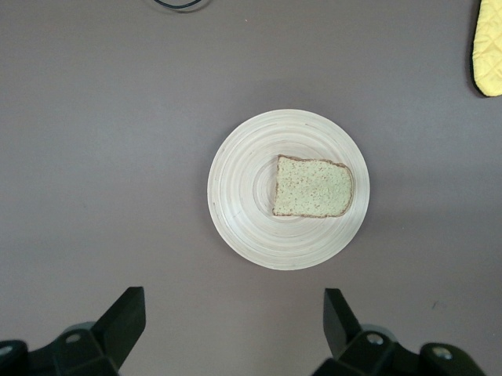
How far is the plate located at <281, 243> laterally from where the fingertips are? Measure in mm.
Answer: Right: 64 mm.
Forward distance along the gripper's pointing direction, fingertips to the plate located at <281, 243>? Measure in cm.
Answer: 42.8 cm.
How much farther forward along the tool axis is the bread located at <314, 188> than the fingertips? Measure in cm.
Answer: 40.9 cm.
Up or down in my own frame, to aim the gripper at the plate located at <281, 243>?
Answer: Down.
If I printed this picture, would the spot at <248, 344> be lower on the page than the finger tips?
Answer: Yes.
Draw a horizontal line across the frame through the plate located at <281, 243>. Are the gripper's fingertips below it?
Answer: Yes.
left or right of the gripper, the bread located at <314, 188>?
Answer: Right.
